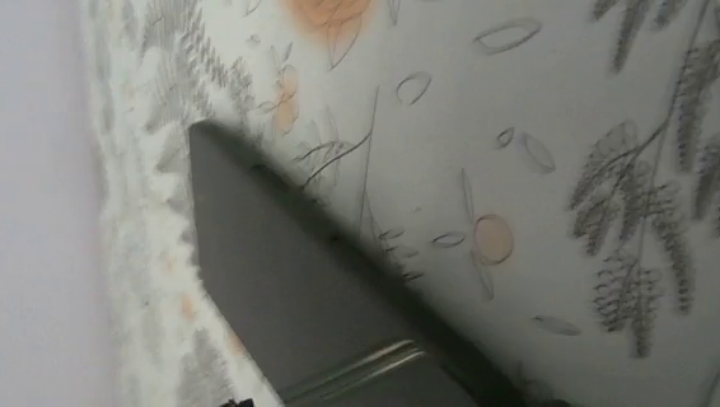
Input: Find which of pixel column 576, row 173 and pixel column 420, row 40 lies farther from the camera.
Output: pixel column 420, row 40
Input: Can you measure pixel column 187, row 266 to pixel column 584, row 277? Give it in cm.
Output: ~20.5 cm
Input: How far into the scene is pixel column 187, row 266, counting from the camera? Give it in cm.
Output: Maybe 25.4 cm.
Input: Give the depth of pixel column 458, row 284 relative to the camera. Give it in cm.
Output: Maybe 10.7 cm.
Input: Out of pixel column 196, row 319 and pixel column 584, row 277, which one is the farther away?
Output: Looks like pixel column 196, row 319.
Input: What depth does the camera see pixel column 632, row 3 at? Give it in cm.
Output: Around 7.1 cm.
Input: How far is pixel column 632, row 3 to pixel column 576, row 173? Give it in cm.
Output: 2.4 cm
